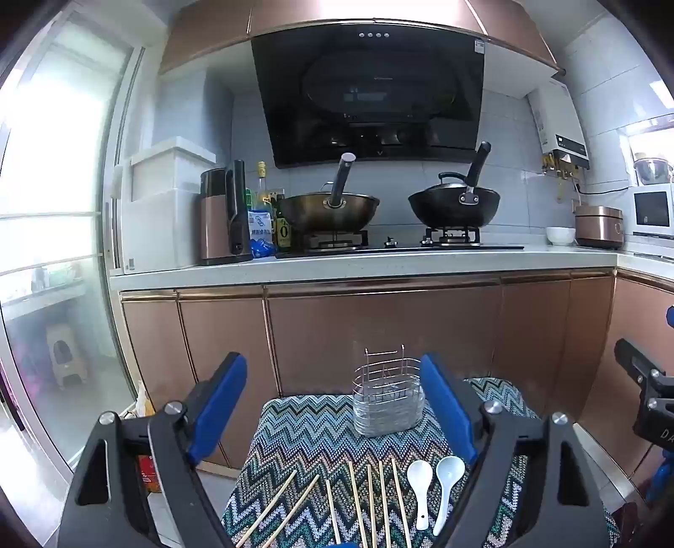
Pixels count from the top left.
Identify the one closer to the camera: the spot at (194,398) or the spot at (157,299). Closer: the spot at (194,398)
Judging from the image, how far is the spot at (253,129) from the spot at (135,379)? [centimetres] 124.2 centimeters
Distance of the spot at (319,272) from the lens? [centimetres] 55.7 centimeters, roughly.
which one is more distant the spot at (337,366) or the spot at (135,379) That would be the spot at (135,379).
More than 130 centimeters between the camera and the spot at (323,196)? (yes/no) No.
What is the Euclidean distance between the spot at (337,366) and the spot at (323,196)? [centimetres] Roughly 44.1 centimeters.
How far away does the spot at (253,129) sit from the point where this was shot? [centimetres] 104.9 centimeters from the camera.
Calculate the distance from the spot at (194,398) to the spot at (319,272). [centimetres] Close to 48.1 centimeters.
